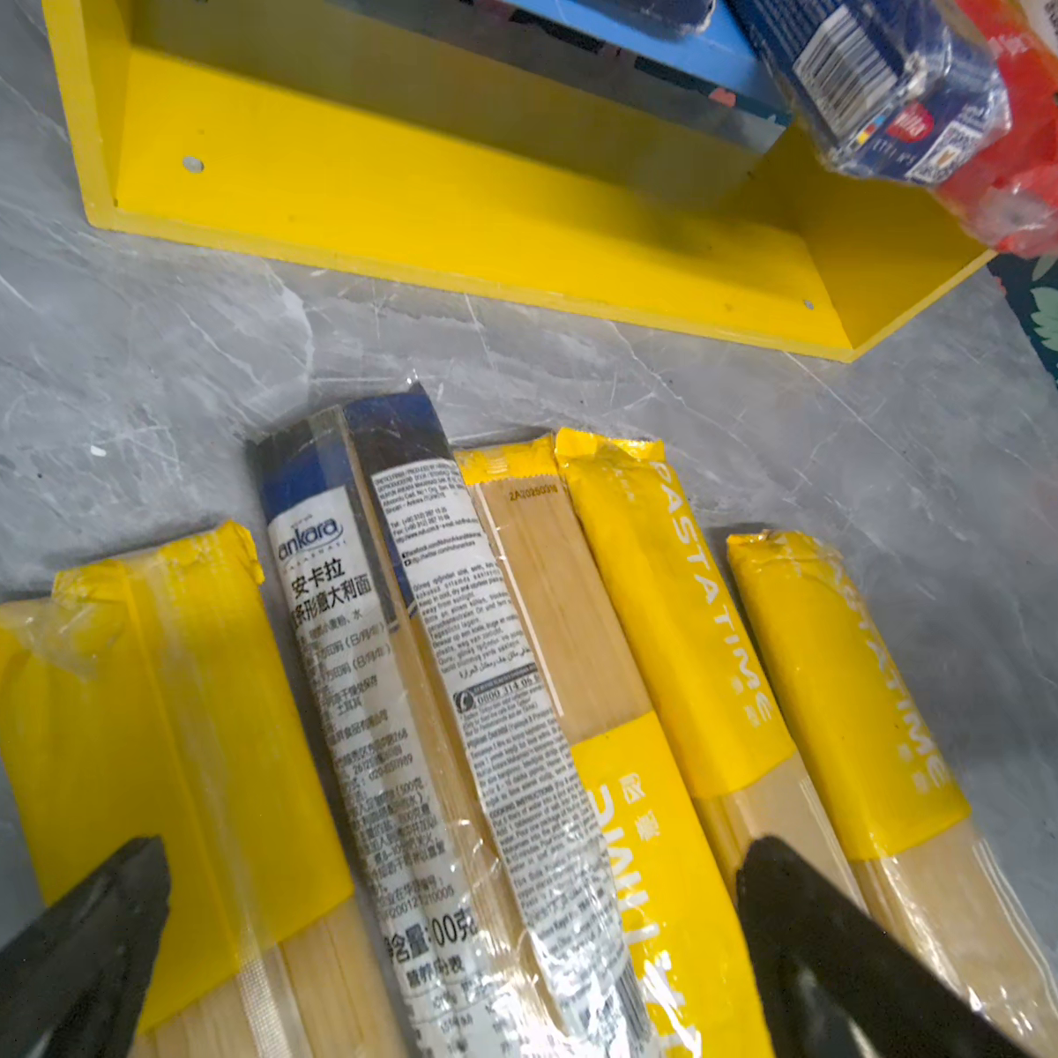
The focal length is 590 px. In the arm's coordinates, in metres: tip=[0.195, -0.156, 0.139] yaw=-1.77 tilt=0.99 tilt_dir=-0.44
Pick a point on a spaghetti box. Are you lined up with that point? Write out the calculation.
Spaghetti box: at (890, 71)
Going straight down, the gripper lands at: (333, 871)
Offset right in the picture ≈ 0.142 m
Offset up in the picture ≈ 0.223 m
Picture right, in the arm's axes = (cos(yaw), sin(yaw)) = (cos(-1.77), sin(-1.77)) = (-0.198, -0.980)
Picture up, in the arm's axes = (-sin(yaw), cos(yaw)) = (0.980, -0.198)
Move = offset right × picture right + offset up × picture up = 0.142 × (-0.198, -0.980) + 0.223 × (0.980, -0.198) = (0.190, -0.183) m
New position = tip + move = (0.195, -0.156) + (0.190, -0.183) = (0.385, -0.339) m
Length of the move = √(0.190² + (-0.183)²) = 0.264 m
Lined up (within 0.02 m)? 0.264 ≥ 0.02, so no
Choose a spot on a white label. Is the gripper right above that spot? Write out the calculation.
White label: at (536, 806)
Going straight down, the gripper lands at: (333, 871)
Offset right in the picture ≈ 0.063 m
Offset up in the picture ≈ 0.018 m
Picture right, in the arm's axes = (cos(yaw), sin(yaw)) = (cos(-1.77), sin(-1.77)) = (-0.198, -0.980)
Picture up, in the arm's axes = (-sin(yaw), cos(yaw)) = (0.980, -0.198)
Move = offset right × picture right + offset up × picture up = 0.063 × (-0.198, -0.980) + 0.018 × (0.980, -0.198) = (0.005, -0.065) m
New position = tip + move = (0.195, -0.156) + (0.005, -0.065) = (0.200, -0.221) m
Length of the move = √(0.005² + (-0.065)²) = 0.065 m
Lined up (within 0.02 m)? 0.065 ≥ 0.02, so no
